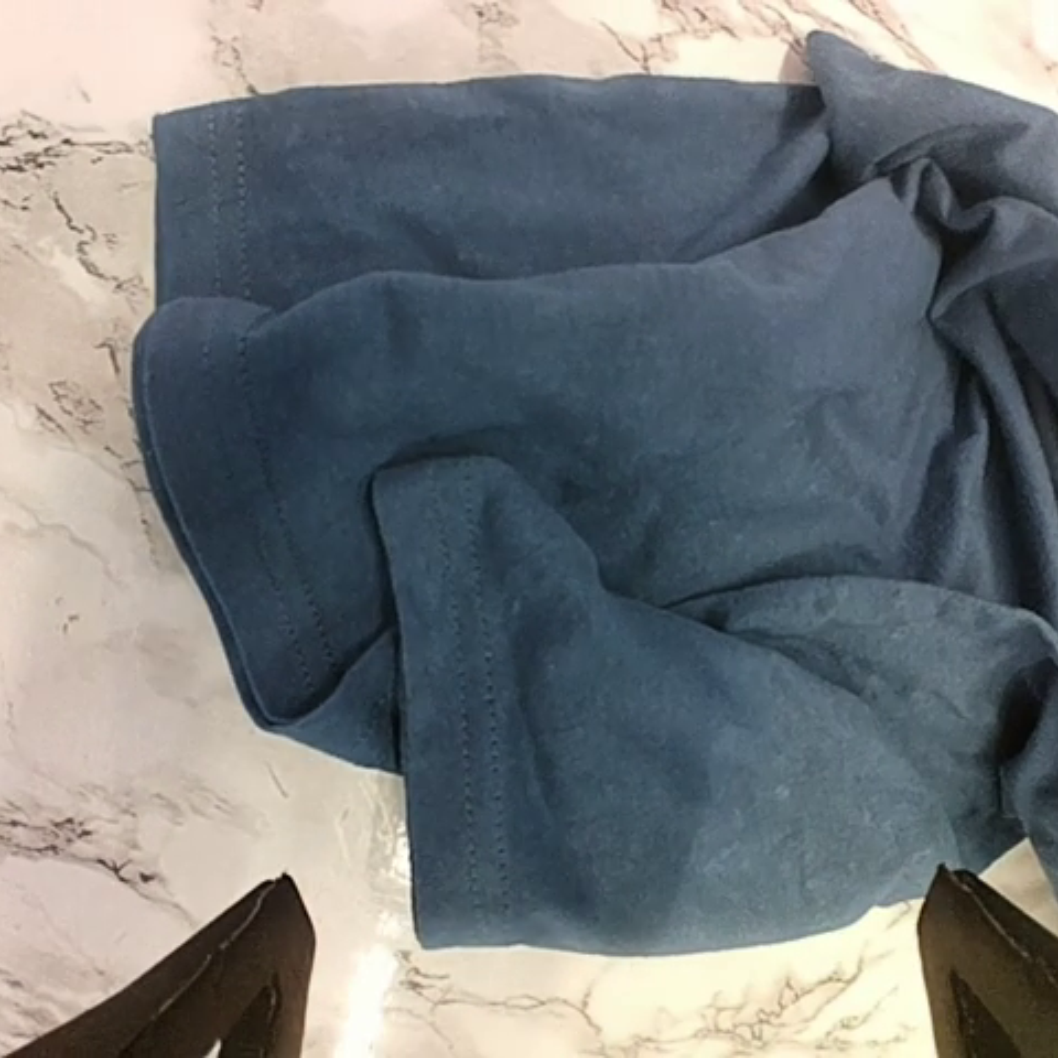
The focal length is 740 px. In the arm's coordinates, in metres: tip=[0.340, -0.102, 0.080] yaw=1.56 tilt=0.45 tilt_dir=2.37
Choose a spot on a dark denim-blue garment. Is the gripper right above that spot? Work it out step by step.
Dark denim-blue garment: at (763, 486)
Where the gripper would land: (533, 785)
Error right in the picture ~ 0.063 m
Error up in the picture ~ 0.057 m
Picture right, in the arm's axes = (cos(yaw), sin(yaw)) = (cos(1.56), sin(1.56)) = (0.011, 1.000)
Picture up, in the arm's axes = (-sin(yaw), cos(yaw)) = (-1.000, 0.011)
Move = error right * picture right + error up * picture up = 0.063 * (0.011, 1.000) + 0.057 * (-1.000, 0.011) = (-0.056, 0.064) m
Goal = tip + move = (0.340, -0.102) + (-0.056, 0.064) = (0.284, -0.038) m
Length of the move = sqrt((-0.056)**2 + 0.064**2) = 0.085 m
Lined up (within 0.02 m)? 0.085 >= 0.02, so no
